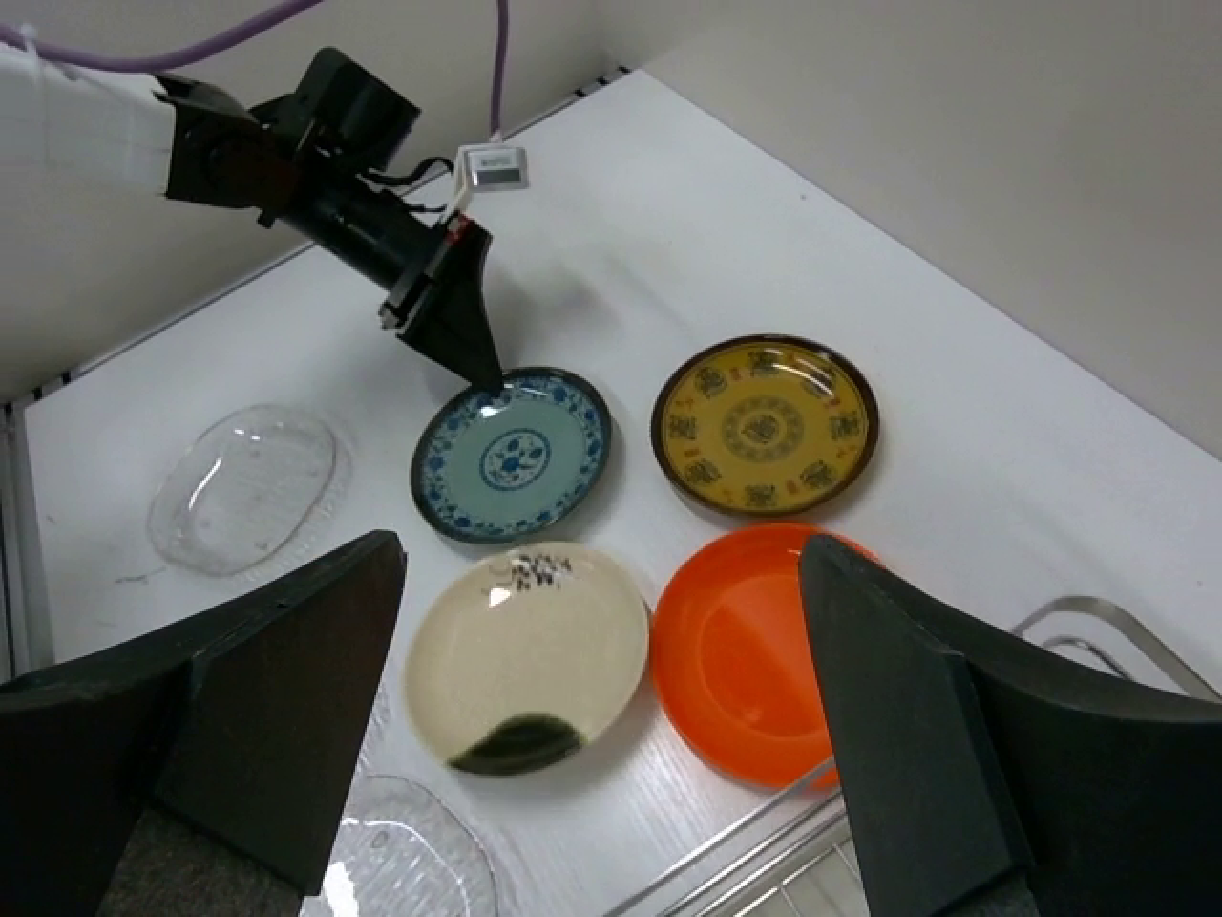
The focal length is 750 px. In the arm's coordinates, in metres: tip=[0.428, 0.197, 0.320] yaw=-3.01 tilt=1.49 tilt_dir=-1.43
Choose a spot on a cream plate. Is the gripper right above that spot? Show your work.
Cream plate: pixel (531, 656)
Where the gripper would land: (716, 816)
Error right in the image: about -0.107 m
Error up in the image: about 0.093 m
Image right, in the arm's axes = (cos(yaw), sin(yaw)) = (cos(-3.01), sin(-3.01)) = (-0.991, -0.131)
Image up, in the arm's axes = (-sin(yaw), cos(yaw)) = (0.131, -0.991)
Move = error right * image right + error up * image up = -0.107 * (-0.991, -0.131) + 0.093 * (0.131, -0.991) = (0.118, -0.078) m
Goal = tip + move = (0.428, 0.197) + (0.118, -0.078) = (0.546, 0.119) m
Length of the move = sqrt(0.118^2 + (-0.078)^2) = 0.141 m
Lined up (within 0.02 m)? 0.141 >= 0.02, so no
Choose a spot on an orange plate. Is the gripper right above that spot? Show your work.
Orange plate: pixel (764, 650)
Where the gripper would land: (716, 816)
Error right in the image: about 0.033 m
Error up in the image: about 0.085 m
Image right, in the arm's axes = (cos(yaw), sin(yaw)) = (cos(-3.01), sin(-3.01)) = (-0.991, -0.131)
Image up, in the arm's axes = (-sin(yaw), cos(yaw)) = (0.131, -0.991)
Move = error right * image right + error up * image up = 0.033 * (-0.991, -0.131) + 0.085 * (0.131, -0.991) = (-0.022, -0.089) m
Goal = tip + move = (0.428, 0.197) + (-0.022, -0.089) = (0.406, 0.108) m
Length of the move = sqrt((-0.022)^2 + (-0.089)^2) = 0.092 m
Lined up (within 0.02 m)? 0.092 >= 0.02, so no
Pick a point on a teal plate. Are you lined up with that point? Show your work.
Teal plate: pixel (512, 455)
Where the gripper would land: (716, 816)
Error right in the image: about -0.131 m
Error up in the image: about 0.242 m
Image right, in the arm's axes = (cos(yaw), sin(yaw)) = (cos(-3.01), sin(-3.01)) = (-0.991, -0.131)
Image up, in the arm's axes = (-sin(yaw), cos(yaw)) = (0.131, -0.991)
Move = error right * image right + error up * image up = -0.131 * (-0.991, -0.131) + 0.242 * (0.131, -0.991) = (0.162, -0.223) m
Goal = tip + move = (0.428, 0.197) + (0.162, -0.223) = (0.590, -0.026) m
Length of the move = sqrt(0.162^2 + (-0.223)^2) = 0.276 m
Lined up (within 0.02 m)? 0.276 >= 0.02, so no
